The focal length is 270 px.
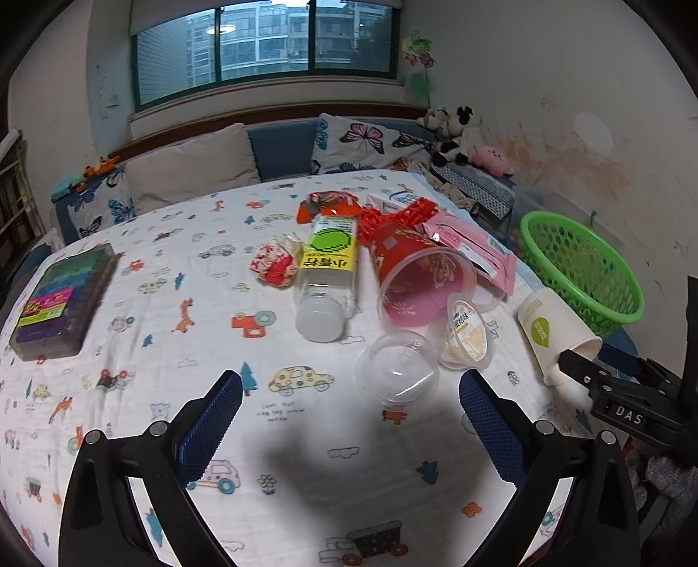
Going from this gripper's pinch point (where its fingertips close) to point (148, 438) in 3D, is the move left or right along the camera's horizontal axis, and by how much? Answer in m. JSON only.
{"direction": "left", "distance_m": 0.059}

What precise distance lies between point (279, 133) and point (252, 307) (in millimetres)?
1122

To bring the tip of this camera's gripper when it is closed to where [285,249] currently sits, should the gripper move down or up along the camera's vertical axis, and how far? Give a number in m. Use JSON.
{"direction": "up", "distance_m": 0.082}

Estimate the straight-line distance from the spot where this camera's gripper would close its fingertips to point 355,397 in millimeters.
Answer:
83

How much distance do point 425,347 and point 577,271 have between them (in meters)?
0.456

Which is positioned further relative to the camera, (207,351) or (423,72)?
(423,72)

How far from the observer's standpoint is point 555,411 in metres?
0.177

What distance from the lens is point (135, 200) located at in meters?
0.842

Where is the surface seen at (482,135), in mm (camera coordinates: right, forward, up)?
(698, 1087, 838)

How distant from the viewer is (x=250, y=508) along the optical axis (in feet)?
0.430

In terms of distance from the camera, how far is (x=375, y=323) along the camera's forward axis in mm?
255

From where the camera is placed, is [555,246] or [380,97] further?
[380,97]

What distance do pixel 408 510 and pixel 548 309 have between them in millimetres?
210

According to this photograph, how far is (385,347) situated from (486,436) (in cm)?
15.7

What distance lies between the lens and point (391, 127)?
3.876 feet

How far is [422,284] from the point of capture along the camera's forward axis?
281 mm

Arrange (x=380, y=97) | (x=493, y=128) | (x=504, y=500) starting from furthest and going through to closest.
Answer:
(x=380, y=97) > (x=493, y=128) > (x=504, y=500)

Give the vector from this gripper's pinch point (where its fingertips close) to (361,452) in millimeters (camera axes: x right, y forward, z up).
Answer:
(10, 37, -75)

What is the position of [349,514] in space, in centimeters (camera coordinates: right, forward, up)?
(0.1, 13.4, -14.3)

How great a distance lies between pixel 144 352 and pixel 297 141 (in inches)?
46.13

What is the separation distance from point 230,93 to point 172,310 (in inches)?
71.83

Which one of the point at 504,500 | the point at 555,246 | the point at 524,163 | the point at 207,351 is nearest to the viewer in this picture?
the point at 504,500

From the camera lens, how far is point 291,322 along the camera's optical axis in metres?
0.254

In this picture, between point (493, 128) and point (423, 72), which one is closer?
point (493, 128)

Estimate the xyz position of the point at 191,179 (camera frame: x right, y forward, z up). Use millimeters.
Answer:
(-646, 895, 484)

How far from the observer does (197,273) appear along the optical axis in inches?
12.05

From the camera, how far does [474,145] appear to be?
107.6cm
